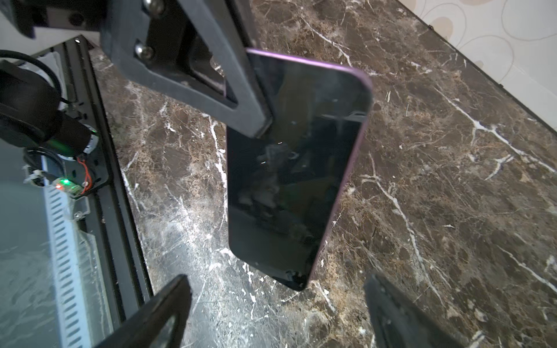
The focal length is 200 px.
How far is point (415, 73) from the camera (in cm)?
39.6
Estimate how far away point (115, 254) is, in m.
0.308
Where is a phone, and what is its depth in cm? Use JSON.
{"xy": [289, 168], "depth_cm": 10.4}
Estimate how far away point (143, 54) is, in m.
0.091
